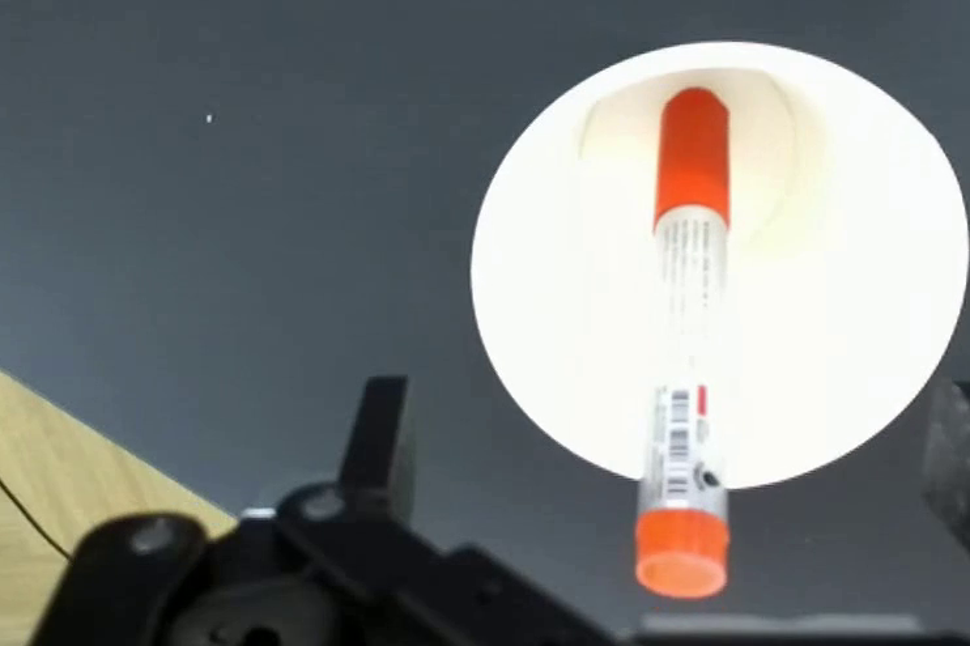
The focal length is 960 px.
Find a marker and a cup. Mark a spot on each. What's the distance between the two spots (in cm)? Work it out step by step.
Marker: at (681, 449), depth ≈ 18.2 cm
Cup: at (832, 330), depth ≈ 20.8 cm
Difference in the image plane ≈ 4.4 cm
Depth difference = 20.8 - 18.2 = 2.6 cm
Straight-line distance = sqrt(difference in the image plane^2 + depth difference^2) = sqrt(4.4^2 + 2.6^2) = 5.1 cm
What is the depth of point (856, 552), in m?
0.323
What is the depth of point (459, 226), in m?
0.299
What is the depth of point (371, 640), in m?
0.098
